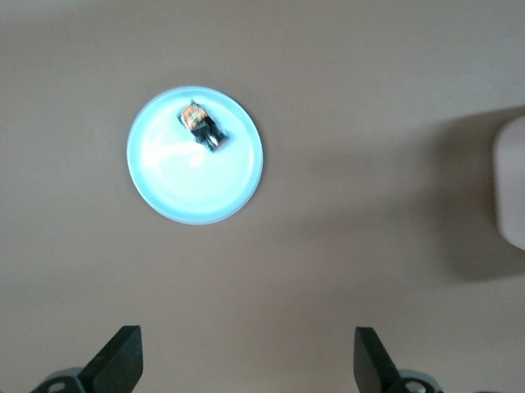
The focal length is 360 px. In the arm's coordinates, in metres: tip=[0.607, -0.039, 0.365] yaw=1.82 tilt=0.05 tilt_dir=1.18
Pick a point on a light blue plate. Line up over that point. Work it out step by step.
Light blue plate: at (191, 183)
Where the gripper would land: (254, 224)
Error right in the picture ≈ -0.088 m
Error up in the picture ≈ 0.061 m
Picture right, in the arm's axes = (cos(yaw), sin(yaw)) = (cos(1.82), sin(1.82)) = (-0.247, 0.969)
Picture up, in the arm's axes = (-sin(yaw), cos(yaw)) = (-0.969, -0.247)
Move = error right × picture right + error up × picture up = -0.088 × (-0.247, 0.969) + 0.061 × (-0.969, -0.247) = (-0.037, -0.100) m
Target = tip + move = (0.607, -0.039) + (-0.037, -0.100) = (0.570, -0.139) m
Distance to move = √((-0.037)² + (-0.100)²) = 0.107 m
Lined up before moving (within 0.02 m)? 0.107 ≥ 0.02, so no
